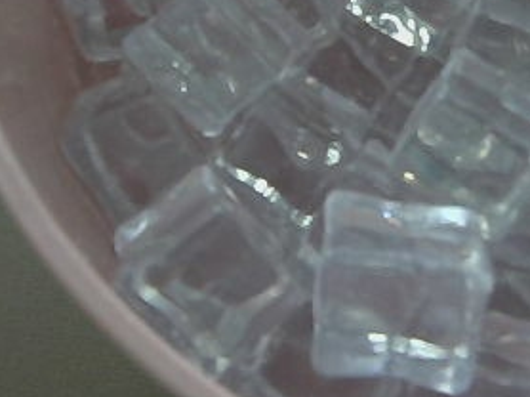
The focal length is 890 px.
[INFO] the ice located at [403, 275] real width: 0.026 meters
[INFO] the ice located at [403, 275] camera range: 0.132 meters
